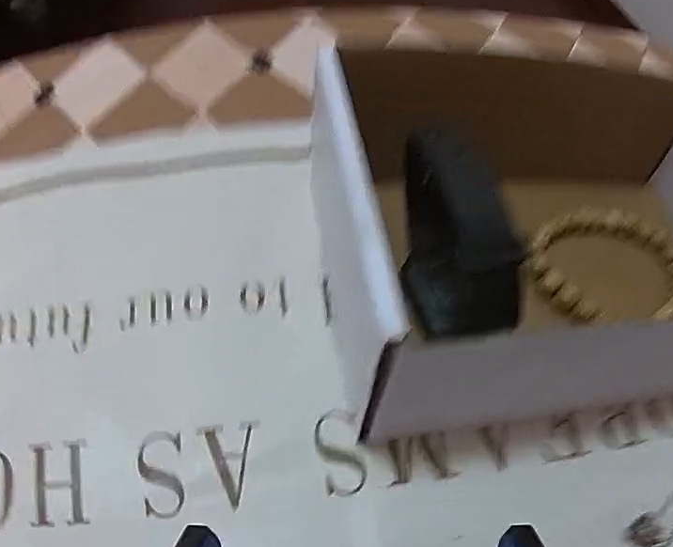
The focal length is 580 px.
The camera depth at the black watch at column 461, row 236 is 17.9 centimetres.
The tablecloth at column 71, row 405 lies at roughly 18.5 centimetres from the camera.
Along the camera's viewing axis, the point at column 356, row 53 is 19.7 centimetres out.
The camera sees the point at column 285, row 373 at a depth of 19.7 centimetres.
Looking through the camera, the point at column 348, row 546 is about 16.4 centimetres away.
The real-world distance between the black watch at column 461, row 236 and the tablecloth at column 71, row 405 is approximately 14.4 centimetres.
The distance between the lens and the point at column 155, row 271 is 21.9 centimetres.
